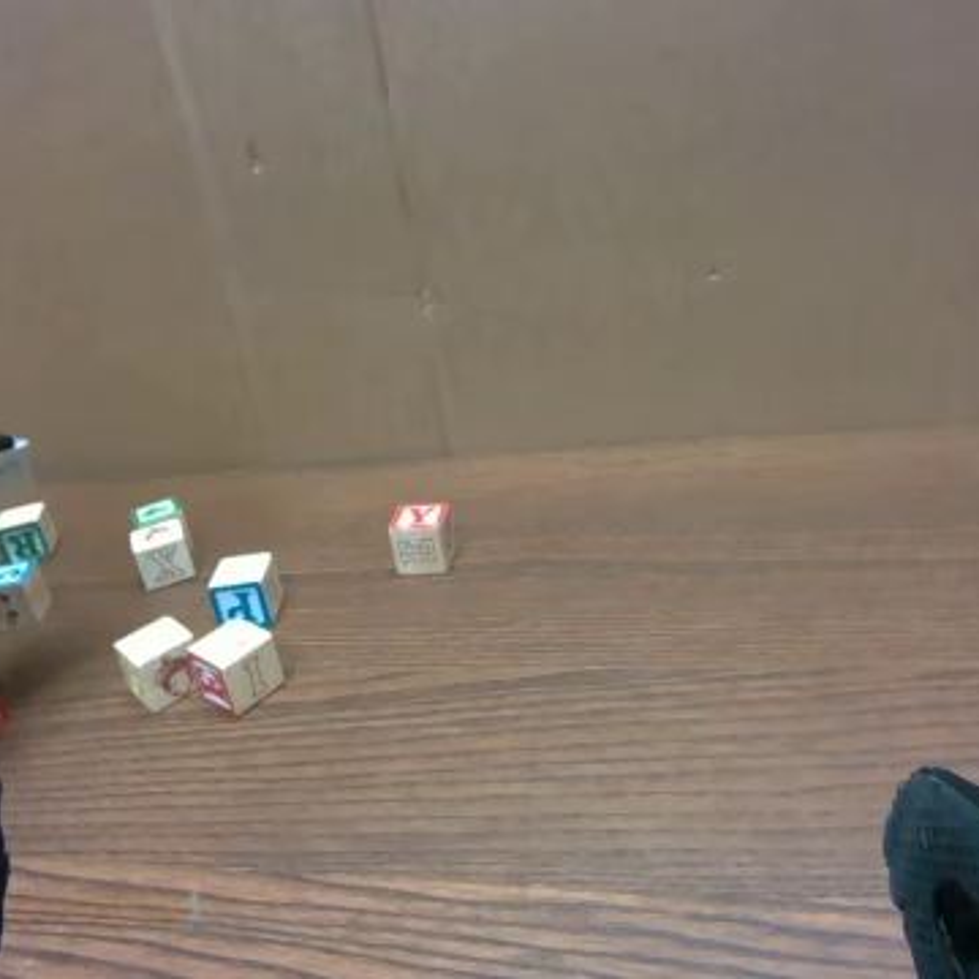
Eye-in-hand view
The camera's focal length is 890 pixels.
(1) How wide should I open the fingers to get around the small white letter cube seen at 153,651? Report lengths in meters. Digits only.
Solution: 0.030
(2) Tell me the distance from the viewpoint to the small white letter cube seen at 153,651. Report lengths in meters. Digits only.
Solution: 0.425
